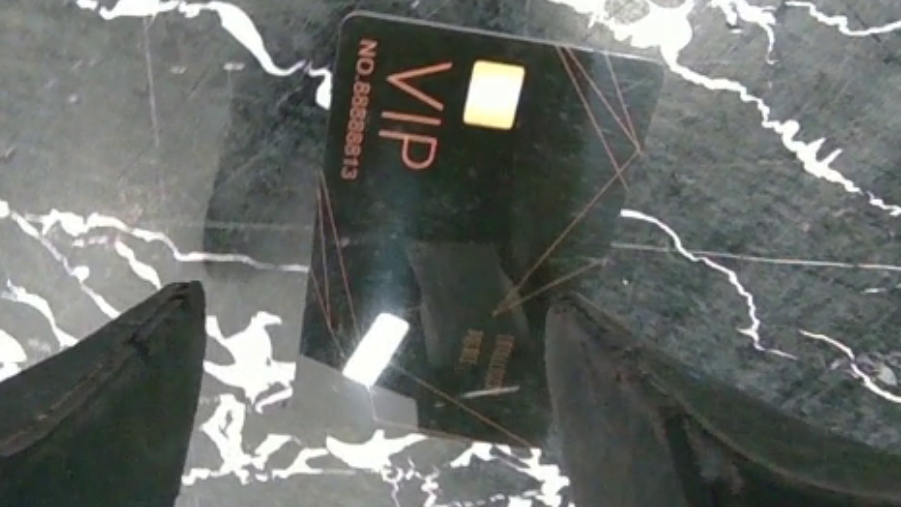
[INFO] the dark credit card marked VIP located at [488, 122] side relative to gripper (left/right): right
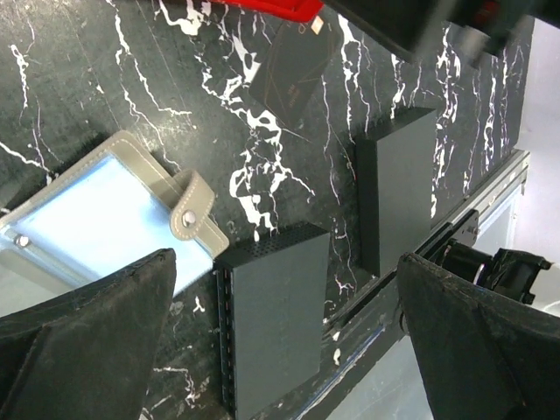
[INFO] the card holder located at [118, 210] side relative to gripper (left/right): left
